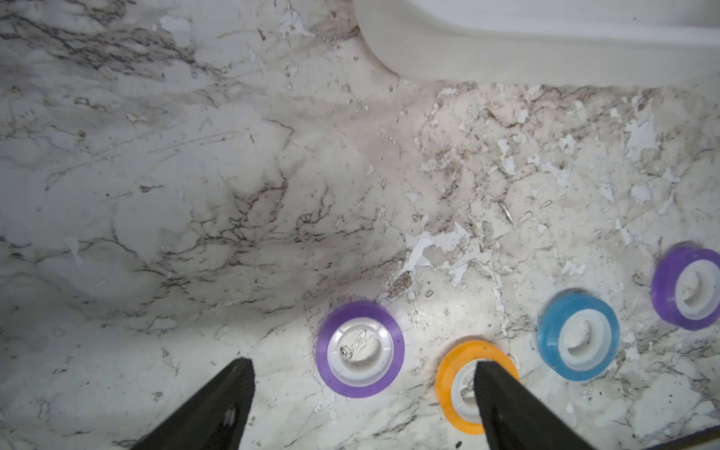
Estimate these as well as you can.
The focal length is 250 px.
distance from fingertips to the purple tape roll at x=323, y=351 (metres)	0.061
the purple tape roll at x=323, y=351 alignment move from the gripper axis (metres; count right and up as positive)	[-0.023, -0.039]
